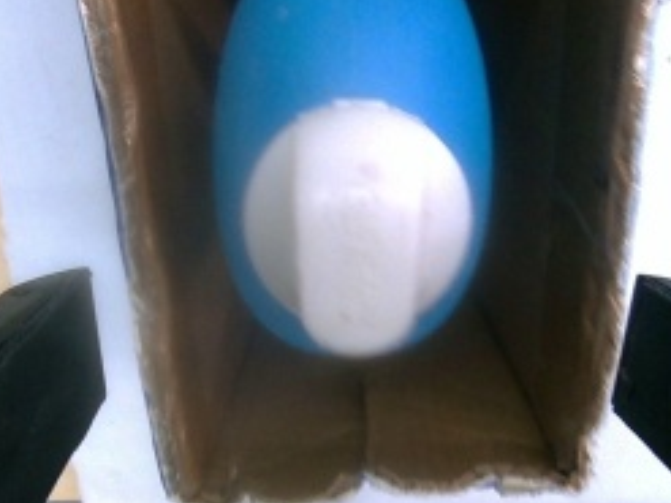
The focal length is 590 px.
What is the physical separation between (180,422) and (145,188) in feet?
0.18

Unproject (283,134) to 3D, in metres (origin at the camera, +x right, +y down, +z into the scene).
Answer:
(-0.007, -0.016, 0.084)

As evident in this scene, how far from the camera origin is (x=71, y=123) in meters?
0.28

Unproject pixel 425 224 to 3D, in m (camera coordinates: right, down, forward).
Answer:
(0.012, -0.004, 0.080)

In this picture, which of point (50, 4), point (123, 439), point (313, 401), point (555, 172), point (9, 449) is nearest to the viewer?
point (9, 449)

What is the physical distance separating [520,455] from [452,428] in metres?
0.02

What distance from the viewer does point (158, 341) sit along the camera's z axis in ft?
0.41

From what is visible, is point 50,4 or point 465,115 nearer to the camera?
point 465,115

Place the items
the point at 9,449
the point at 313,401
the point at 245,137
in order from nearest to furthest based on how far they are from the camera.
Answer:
1. the point at 9,449
2. the point at 245,137
3. the point at 313,401

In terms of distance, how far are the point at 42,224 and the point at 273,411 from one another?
0.622 ft

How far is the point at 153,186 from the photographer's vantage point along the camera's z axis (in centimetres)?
12.3

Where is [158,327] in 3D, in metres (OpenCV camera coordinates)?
(-0.038, 0.017, 0.125)

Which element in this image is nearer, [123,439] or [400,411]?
[400,411]

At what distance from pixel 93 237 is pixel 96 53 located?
20.3 cm

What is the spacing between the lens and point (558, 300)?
0.14 metres

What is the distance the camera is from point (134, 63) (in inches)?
4.56

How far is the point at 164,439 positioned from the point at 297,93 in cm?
8.5

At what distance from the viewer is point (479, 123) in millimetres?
110

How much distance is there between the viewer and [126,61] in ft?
0.37

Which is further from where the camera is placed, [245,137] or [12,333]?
[245,137]

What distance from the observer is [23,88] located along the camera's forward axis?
0.27 metres

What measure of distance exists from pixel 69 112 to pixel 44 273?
8.4 centimetres

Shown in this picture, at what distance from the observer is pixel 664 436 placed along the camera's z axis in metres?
0.09
